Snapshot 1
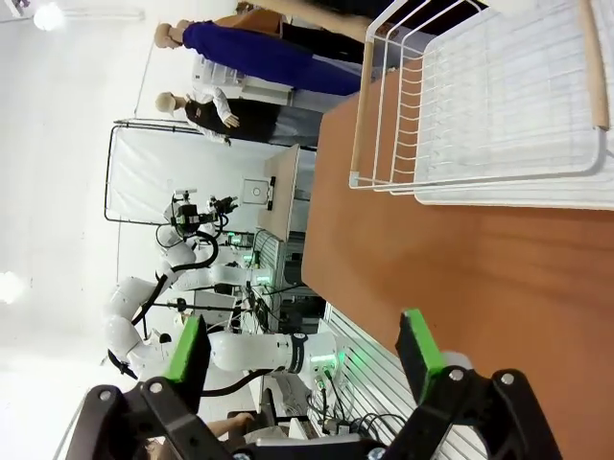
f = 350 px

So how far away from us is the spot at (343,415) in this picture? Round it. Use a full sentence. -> The camera is separated from the spot at (343,415) by 94 cm.
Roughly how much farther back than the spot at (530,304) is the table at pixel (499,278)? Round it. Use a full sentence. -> Behind the spot at (530,304), at a greater camera distance, sits the table at pixel (499,278), by 5 cm.
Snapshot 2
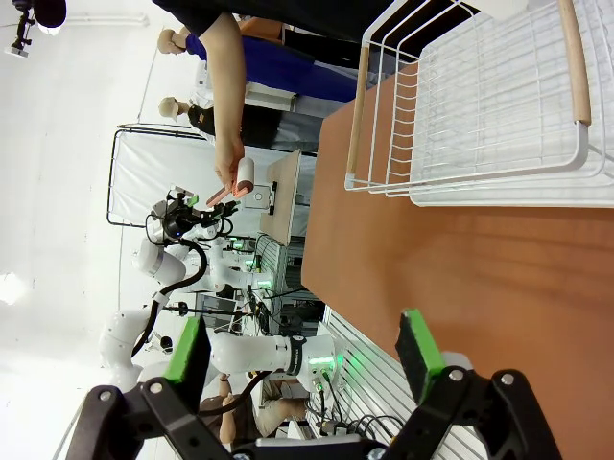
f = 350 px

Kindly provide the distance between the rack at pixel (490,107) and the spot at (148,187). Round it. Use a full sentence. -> The estimated distance from the spot at (148,187) to the rack at pixel (490,107) is 331 cm.
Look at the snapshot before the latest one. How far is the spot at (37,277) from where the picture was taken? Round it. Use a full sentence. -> The distance between the lens and the spot at (37,277) is 317 cm.
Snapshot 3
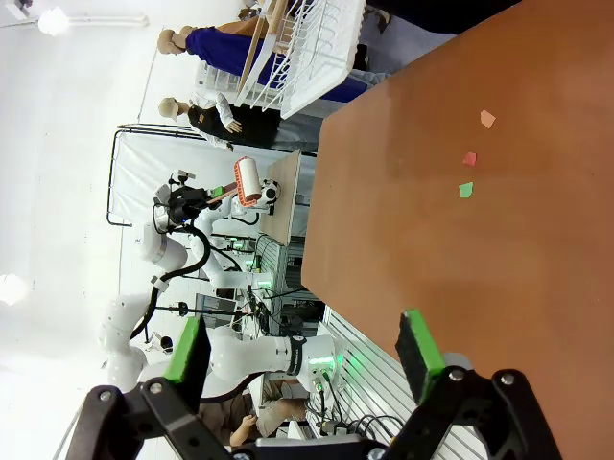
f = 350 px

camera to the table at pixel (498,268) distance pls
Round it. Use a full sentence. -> The camera is separated from the table at pixel (498,268) by 41 cm.
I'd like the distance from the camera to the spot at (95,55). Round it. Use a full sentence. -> From where the picture was taken, the spot at (95,55) is about 302 cm away.
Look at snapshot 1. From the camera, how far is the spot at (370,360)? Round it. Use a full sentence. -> The camera is separated from the spot at (370,360) by 87 cm.
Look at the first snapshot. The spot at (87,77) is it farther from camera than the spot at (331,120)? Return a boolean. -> True
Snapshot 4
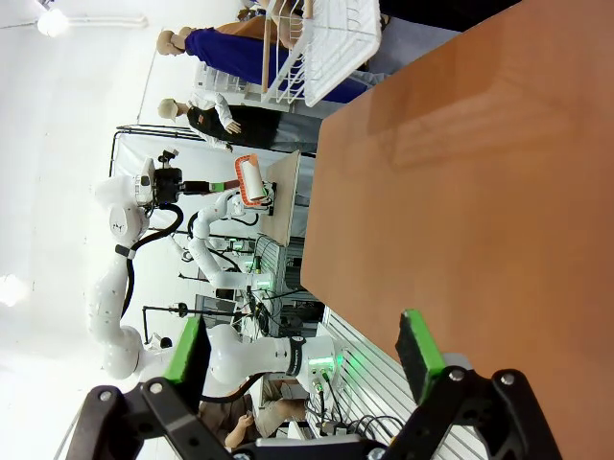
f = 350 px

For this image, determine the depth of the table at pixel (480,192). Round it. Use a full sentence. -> The distance from the camera to the table at pixel (480,192) is 46 cm.
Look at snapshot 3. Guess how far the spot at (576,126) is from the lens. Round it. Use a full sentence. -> The photo places the spot at (576,126) at a depth of 30 cm.
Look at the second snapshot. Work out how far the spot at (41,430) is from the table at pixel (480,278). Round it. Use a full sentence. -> In the real scene, the spot at (41,430) and the table at pixel (480,278) are separated by 400 cm, point to point.
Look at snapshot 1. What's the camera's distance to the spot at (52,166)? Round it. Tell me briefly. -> The spot at (52,166) is at a depth of 305 cm.
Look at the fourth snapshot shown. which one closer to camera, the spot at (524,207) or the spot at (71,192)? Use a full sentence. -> Measured from the camera, the closer of the spot at (524,207) and the spot at (71,192) is the spot at (524,207).
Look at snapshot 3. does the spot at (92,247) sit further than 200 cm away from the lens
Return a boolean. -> True
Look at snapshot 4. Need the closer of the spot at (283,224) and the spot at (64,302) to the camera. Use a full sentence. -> From the camera's viewpoint, the closer of the spot at (283,224) and the spot at (64,302) is the spot at (283,224).
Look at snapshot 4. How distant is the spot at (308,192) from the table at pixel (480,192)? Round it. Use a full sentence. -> The spot at (308,192) lies at a distance from the table at pixel (480,192) of about 168 cm.
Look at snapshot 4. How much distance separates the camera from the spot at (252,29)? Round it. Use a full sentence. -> The camera is separated from the spot at (252,29) by 186 cm.
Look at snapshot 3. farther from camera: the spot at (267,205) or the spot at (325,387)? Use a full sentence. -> From the camera's viewpoint, the farther of the spot at (267,205) and the spot at (325,387) is the spot at (267,205).
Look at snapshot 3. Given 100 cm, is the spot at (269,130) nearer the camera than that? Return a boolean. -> False
